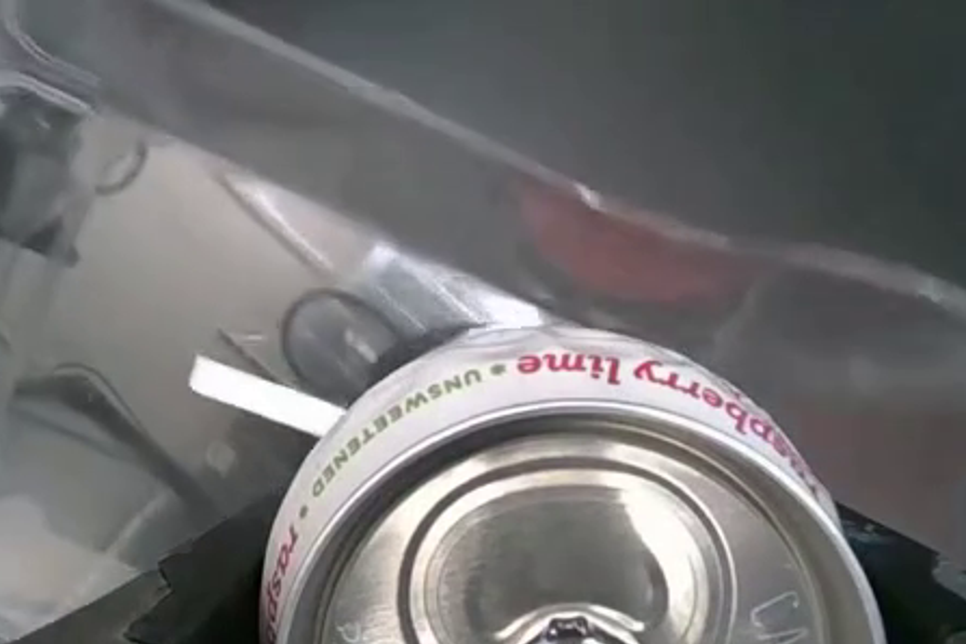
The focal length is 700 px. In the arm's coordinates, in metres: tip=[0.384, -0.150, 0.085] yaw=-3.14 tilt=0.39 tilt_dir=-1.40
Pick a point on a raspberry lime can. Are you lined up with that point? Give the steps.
Raspberry lime can: pixel (575, 584)
Going straight down, the gripper lands at: (512, 511)
Offset right in the image: about 0.005 m
Offset up in the image: about 0.000 m
Image right, in the arm's axes = (cos(yaw), sin(yaw)) = (cos(-3.14), sin(-3.14)) = (-1.000, -0.002)
Image up, in the arm's axes = (-sin(yaw), cos(yaw)) = (0.002, -1.000)
Move = offset right * image right + offset up * image up = 0.005 * (-1.000, -0.002) + 0.000 * (0.002, -1.000) = (-0.005, 0.000) m
New position = tip + move = (0.384, -0.150) + (-0.005, 0.000) = (0.379, -0.150) m
Length of the move = sqrt((-0.005)^2 + 0.000^2) = 0.005 m
Lined up (within 0.02 m)? 0.005 < 0.02, so yes
